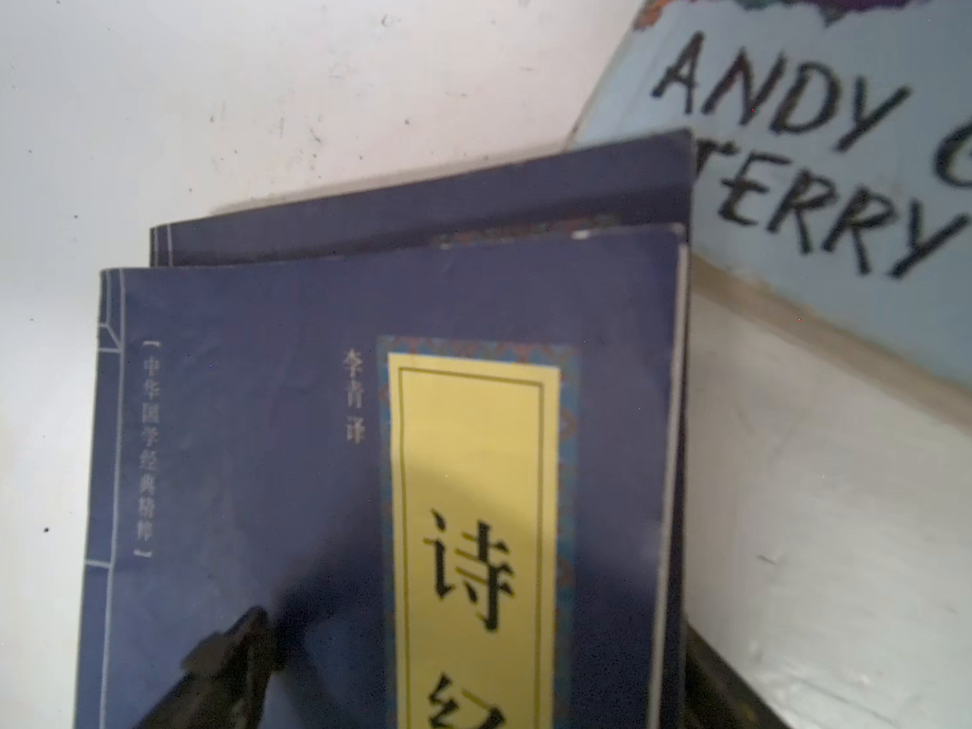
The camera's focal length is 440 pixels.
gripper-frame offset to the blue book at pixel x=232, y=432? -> Left: 5.2 cm, up: 3.0 cm and forward: 2.5 cm
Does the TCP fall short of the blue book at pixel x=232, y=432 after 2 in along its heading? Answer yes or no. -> No
